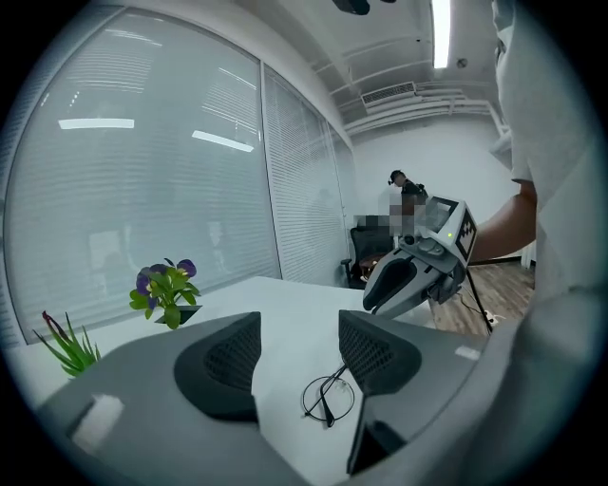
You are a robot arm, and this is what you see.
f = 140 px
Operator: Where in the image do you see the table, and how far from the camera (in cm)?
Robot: 294,313, 29.1 cm
